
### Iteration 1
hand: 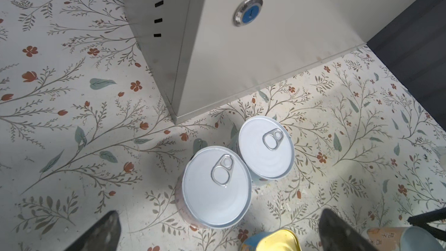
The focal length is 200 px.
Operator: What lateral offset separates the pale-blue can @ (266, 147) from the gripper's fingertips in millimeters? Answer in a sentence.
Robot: The left/right gap between the gripper fingers and the pale-blue can @ (266, 147) measures 60 millimeters to the right.
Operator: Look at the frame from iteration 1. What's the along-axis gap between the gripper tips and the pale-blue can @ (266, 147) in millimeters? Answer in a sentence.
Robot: Depth-wise, along the approach, the pale-blue can @ (266, 147) lies in front of the fingers by 134 millimeters.

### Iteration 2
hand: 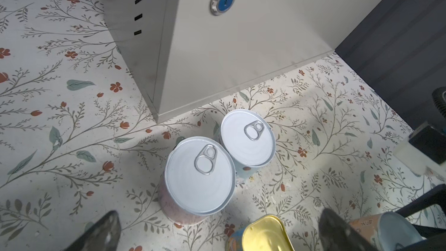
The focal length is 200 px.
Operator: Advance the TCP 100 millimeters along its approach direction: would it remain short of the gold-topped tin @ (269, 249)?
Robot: No

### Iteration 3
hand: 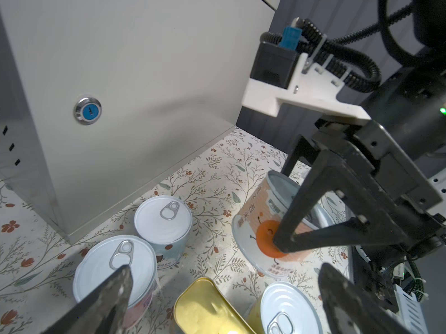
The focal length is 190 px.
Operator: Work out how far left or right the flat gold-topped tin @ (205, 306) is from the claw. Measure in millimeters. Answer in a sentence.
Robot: The TCP must translate sideways to align with the flat gold-topped tin @ (205, 306), by 19 millimeters to the left.

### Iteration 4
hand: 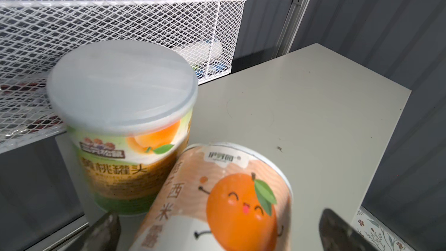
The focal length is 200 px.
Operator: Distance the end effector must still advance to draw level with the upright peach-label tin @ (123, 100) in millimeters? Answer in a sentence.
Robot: Counting only the direction the gripper points, the upright peach-label tin @ (123, 100) is ahead of the jaw tips by 25 millimeters.
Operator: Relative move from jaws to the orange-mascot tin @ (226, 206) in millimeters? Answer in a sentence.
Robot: The fingertips will meet the orange-mascot tin @ (226, 206) after a gripper-frame move of 4 millimeters to the right, 18 millimeters up and 6 millimeters back.
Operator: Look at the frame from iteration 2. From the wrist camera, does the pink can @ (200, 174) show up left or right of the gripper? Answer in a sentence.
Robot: For alignment with the pink can @ (200, 174), the direction of travel is left.
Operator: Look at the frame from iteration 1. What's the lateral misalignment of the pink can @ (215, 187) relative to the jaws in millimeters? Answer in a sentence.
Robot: The off-center distance of the pink can @ (215, 187) from the gripper centerline is 1 millimeter to the left.
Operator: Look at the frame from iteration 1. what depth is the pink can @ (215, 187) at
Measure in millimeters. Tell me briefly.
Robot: The depth of the pink can @ (215, 187) is 205 millimeters.
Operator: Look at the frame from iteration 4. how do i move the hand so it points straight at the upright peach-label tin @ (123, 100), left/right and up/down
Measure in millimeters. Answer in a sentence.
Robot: In the wrist camera view, aligning the jaws with the upright peach-label tin @ (123, 100) takes a move of 44 millimeters to the left and 47 millimeters up.
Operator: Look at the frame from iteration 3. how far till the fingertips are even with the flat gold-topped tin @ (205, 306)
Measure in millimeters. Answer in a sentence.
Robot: The approach-axis offset between the TCP and the flat gold-topped tin @ (205, 306) is 58 millimeters.
